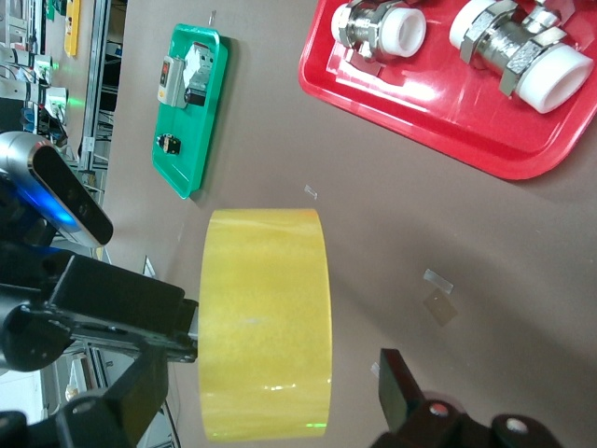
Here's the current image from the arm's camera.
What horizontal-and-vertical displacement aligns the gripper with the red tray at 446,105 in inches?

right 5.9 in, up 6.0 in

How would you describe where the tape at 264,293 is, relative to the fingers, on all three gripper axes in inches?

left 0.2 in, up 1.2 in, back 0.2 in

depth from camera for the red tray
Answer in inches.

13.3 in

